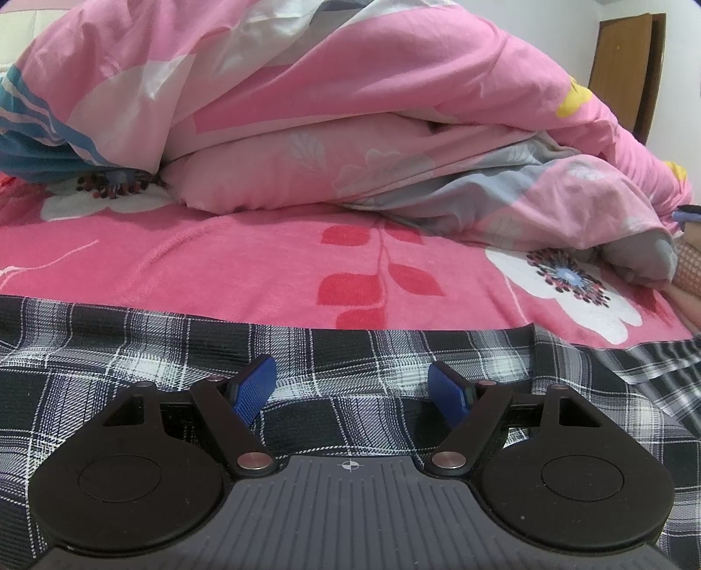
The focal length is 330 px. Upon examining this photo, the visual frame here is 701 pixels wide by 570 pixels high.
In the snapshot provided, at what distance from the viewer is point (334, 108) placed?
0.261 m

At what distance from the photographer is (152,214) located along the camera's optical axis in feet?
0.912

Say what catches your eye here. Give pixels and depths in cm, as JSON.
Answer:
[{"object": "big quilt", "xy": [351, 110], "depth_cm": 26.6}, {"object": "shirt", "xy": [351, 364], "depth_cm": 16.1}, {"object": "bed sheet", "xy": [263, 263], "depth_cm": 24.3}]

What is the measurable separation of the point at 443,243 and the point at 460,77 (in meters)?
0.180

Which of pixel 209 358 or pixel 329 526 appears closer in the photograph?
pixel 329 526

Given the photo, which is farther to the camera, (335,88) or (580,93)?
(580,93)

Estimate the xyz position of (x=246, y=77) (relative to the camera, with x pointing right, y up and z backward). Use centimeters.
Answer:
(-8.5, 17.1, -22.1)

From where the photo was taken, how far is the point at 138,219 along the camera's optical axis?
26.7cm

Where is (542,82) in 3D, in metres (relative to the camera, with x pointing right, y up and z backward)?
(0.229, 0.242, -0.286)

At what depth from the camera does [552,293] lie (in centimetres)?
30.6

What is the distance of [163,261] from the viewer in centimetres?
21.6

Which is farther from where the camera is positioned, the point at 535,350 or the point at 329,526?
the point at 535,350

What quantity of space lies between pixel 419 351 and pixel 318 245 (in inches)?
5.74

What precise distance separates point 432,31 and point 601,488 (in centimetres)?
33.9

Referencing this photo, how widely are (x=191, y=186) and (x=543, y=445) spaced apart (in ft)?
1.086

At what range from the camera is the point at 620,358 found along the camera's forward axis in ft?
0.680

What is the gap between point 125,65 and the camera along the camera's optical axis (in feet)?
0.601

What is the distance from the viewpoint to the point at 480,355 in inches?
7.35
